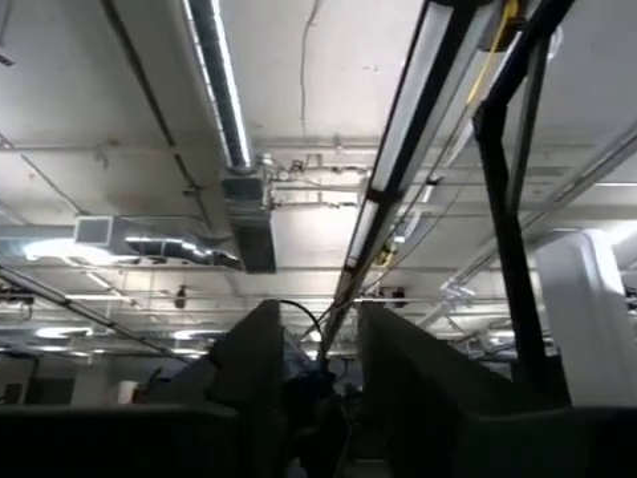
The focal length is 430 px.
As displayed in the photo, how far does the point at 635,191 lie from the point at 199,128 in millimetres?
3260

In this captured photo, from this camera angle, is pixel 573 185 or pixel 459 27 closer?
pixel 459 27

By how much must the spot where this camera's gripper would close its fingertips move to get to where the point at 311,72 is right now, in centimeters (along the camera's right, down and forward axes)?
(-4.4, -90.7, 218.7)

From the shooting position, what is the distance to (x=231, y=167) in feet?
8.61

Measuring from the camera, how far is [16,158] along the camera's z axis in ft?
9.09

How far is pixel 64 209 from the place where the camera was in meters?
3.35

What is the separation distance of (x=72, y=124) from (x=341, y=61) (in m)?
1.69

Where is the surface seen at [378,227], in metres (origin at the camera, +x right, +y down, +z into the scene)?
(0.332, -0.063, 2.453)

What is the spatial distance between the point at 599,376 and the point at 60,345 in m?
5.16

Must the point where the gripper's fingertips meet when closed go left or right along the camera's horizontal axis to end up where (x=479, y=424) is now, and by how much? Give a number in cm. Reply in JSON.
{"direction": "right", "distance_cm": 2.0}

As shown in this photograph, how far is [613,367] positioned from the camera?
3.29 m

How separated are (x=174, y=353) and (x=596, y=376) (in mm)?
4306

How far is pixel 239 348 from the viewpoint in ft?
0.25

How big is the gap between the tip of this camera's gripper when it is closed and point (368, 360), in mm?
18

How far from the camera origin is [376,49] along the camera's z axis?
2.19 meters

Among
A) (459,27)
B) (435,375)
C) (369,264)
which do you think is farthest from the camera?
(369,264)

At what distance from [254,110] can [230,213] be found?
802mm

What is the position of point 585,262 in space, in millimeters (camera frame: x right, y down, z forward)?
(2190, 192, 3713)

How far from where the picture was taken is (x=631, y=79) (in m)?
2.42

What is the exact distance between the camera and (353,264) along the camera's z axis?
119.38 inches

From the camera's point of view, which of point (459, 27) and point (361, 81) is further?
point (361, 81)

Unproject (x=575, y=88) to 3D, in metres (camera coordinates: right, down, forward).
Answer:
(1.398, -0.825, 2.470)

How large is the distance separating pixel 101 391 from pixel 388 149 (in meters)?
4.36

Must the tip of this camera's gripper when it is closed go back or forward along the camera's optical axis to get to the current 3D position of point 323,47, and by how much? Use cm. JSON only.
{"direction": "forward", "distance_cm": 204.8}

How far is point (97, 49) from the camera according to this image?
2083mm

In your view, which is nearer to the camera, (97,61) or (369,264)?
(97,61)

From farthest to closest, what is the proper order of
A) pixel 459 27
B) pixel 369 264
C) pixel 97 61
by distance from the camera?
pixel 369 264 → pixel 97 61 → pixel 459 27
